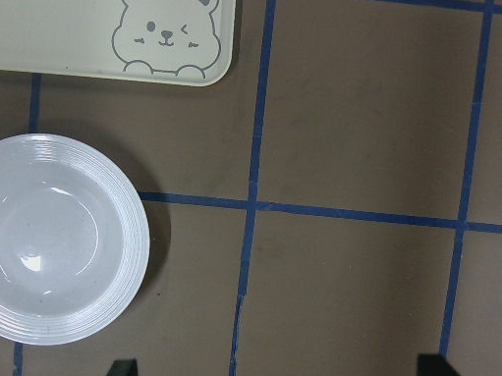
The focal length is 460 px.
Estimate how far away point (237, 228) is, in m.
0.513
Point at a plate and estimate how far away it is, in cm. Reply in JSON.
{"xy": [43, 231], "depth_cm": 50.3}
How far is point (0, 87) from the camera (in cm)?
49.5
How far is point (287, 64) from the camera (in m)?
0.499
